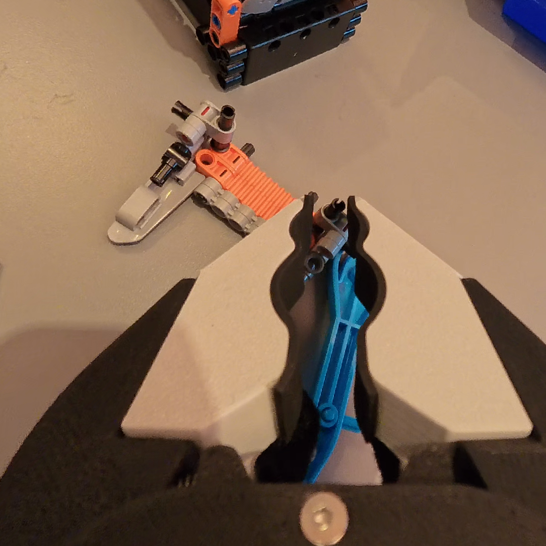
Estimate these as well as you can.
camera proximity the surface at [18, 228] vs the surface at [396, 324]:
surface at [396, 324]
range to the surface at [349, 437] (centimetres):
15.6
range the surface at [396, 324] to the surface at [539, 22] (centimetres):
23.8
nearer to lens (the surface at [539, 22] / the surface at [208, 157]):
surface at [208, 157]
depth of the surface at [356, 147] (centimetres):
17.9
